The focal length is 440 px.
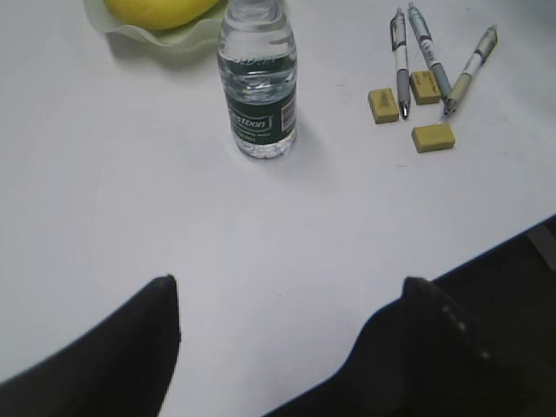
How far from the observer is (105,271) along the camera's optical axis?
354mm

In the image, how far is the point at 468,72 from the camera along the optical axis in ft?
1.382

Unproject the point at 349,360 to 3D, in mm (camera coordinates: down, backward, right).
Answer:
(107, -319, 50)

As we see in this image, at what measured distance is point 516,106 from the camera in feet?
1.360

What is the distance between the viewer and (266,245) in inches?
14.15

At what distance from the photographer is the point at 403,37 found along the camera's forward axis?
444mm

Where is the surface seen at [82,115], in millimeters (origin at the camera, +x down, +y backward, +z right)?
(-89, -427, -188)

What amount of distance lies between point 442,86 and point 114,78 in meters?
0.323

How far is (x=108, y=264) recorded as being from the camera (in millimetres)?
357

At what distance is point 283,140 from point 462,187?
0.514 ft

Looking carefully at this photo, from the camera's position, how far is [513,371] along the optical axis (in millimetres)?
76

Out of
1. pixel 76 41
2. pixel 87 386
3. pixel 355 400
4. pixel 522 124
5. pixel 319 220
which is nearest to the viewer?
pixel 87 386

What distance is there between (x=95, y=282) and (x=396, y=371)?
9.20 inches

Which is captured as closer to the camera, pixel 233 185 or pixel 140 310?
pixel 140 310

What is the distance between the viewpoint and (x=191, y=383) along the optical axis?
1.035 feet

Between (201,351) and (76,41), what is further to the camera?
(76,41)

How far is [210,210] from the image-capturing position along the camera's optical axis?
375 millimetres

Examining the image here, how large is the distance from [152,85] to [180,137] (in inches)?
2.93

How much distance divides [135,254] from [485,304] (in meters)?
0.276

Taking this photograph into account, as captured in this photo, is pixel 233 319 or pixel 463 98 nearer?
pixel 233 319

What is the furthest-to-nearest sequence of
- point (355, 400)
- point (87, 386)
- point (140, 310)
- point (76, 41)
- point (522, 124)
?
point (76, 41)
point (522, 124)
point (355, 400)
point (140, 310)
point (87, 386)

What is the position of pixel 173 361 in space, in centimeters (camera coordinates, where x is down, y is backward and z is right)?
(3.9, -11.7, -2.7)

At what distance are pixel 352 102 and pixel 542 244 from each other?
0.202 metres
